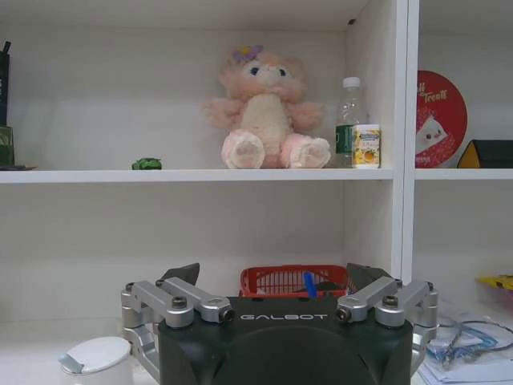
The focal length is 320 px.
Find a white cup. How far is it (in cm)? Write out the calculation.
Location: (98, 361)
Edges: (59, 360), (128, 360)
Size in pixels = 128 − 59 = 69 px
Real size ≈ 8.4 cm
Distance from the camera = focal length × real size / size in pixels = 320 × 8.4 / 69 = 39.0 cm
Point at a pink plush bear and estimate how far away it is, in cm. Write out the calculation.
Location: (264, 115)
Edges: (204, 107), (323, 107)
Size in pixels = 323 − 204 = 119 px
Real size ≈ 24.1 cm
Distance from the camera = focal length × real size / size in pixels = 320 × 24.1 / 119 = 64.8 cm
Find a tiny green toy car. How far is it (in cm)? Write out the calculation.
Location: (145, 164)
Edges: (132, 164), (161, 164)
Size in pixels = 161 − 132 = 29 px
Real size ≈ 5.8 cm
Distance from the camera = focal length × real size / size in pixels = 320 × 5.8 / 29 = 64.0 cm
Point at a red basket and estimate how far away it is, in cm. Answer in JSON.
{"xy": [269, 281], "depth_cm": 76.0}
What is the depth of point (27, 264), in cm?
73.2
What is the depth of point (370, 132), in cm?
56.5
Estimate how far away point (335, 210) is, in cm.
77.6
